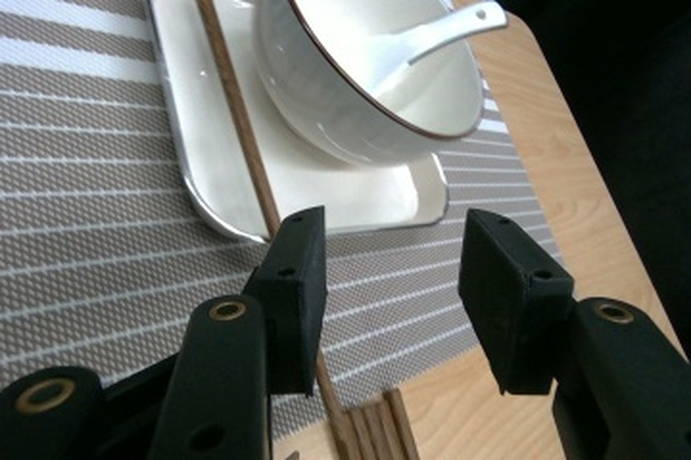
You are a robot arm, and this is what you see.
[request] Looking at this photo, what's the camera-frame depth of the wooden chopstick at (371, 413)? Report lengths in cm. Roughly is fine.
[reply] 18 centimeters
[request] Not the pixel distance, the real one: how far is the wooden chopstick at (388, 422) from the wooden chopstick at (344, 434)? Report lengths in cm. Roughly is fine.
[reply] 2 centimeters
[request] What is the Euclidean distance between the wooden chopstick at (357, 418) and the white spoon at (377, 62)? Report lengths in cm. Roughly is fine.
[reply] 17 centimeters
